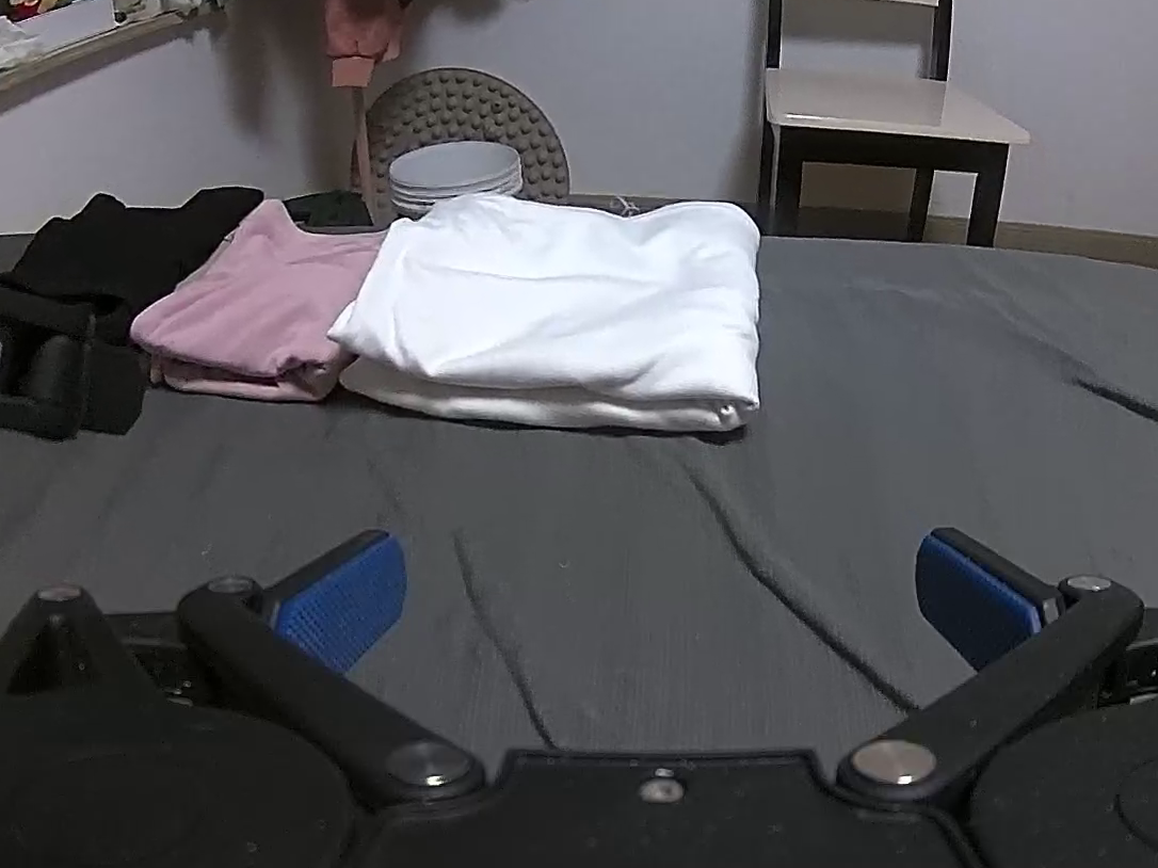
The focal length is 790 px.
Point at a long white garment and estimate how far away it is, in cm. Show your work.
Location: (497, 308)
Edge pixels: (348, 306), (757, 319)
Size in pixels = sqrt((757 - 348)^2 + (319 - 306)^2) = 409 px
Real size: about 21.9 cm
Distance from the camera = focal length * real size / size in pixels = 790 * 21.9 / 409 = 42.3 cm
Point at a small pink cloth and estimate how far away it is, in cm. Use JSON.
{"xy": [248, 323], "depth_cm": 39.5}
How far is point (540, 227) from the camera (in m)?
0.50
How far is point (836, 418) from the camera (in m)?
0.39
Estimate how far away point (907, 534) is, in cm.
32.3
